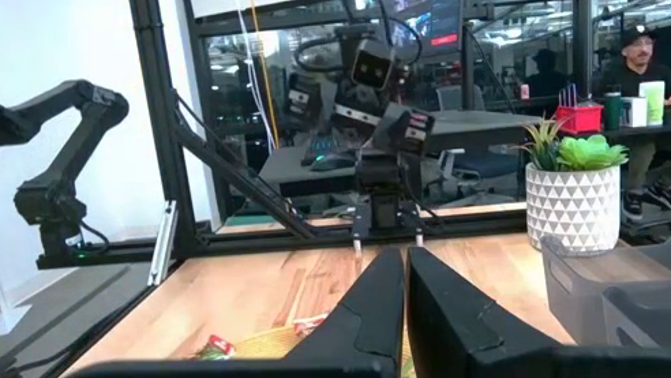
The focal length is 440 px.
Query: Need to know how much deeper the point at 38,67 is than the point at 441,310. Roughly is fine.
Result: About 2.9 m
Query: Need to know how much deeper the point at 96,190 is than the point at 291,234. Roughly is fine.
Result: About 2.5 m
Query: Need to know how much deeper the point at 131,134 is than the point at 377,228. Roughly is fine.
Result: About 2.7 m
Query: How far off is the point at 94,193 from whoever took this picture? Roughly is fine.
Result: About 3.3 m
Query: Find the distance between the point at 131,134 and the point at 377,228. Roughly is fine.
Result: About 3.2 m
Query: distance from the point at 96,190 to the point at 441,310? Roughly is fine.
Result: About 3.7 m
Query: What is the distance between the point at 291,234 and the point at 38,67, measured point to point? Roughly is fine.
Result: About 3.0 m
